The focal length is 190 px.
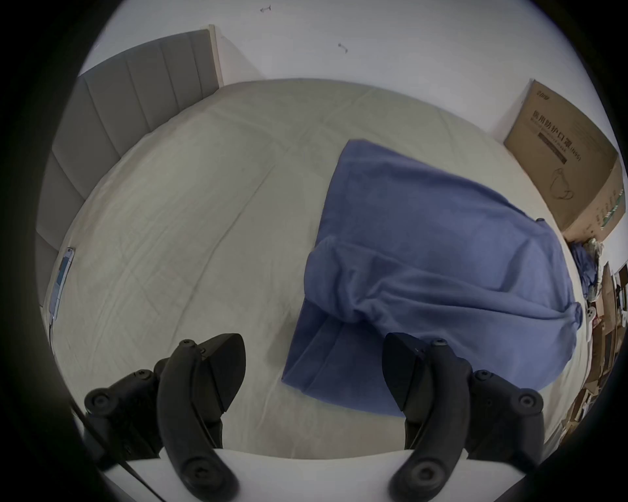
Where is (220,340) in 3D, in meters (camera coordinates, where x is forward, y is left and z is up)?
(0.085, 0.051, -0.048)

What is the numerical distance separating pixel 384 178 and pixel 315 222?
11.3cm

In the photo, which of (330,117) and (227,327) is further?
(330,117)

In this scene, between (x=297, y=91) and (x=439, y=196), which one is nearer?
(x=439, y=196)

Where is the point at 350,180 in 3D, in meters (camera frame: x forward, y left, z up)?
(0.203, -0.042, 0.083)

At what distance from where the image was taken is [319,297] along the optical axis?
11.9cm

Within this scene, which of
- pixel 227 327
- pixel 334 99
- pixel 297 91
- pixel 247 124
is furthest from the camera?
pixel 297 91

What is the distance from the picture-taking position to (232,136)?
10.35 inches

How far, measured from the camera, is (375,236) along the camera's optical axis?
0.17m

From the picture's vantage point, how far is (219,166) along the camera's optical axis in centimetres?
21.6

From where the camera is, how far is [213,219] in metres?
0.17

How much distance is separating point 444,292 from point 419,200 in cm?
11.4

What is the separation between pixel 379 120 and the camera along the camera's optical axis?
315 millimetres

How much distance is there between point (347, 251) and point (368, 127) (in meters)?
0.28

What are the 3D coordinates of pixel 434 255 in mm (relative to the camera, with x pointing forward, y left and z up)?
(159, -118, -4)

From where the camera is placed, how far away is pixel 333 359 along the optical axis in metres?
0.11

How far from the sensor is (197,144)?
10.05 inches

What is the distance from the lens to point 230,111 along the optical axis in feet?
1.11

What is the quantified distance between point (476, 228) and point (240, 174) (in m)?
0.31

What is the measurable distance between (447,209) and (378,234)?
4.59 inches

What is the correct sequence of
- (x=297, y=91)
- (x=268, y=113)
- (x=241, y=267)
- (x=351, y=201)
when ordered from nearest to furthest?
(x=241, y=267) < (x=351, y=201) < (x=268, y=113) < (x=297, y=91)

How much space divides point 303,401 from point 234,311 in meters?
0.08
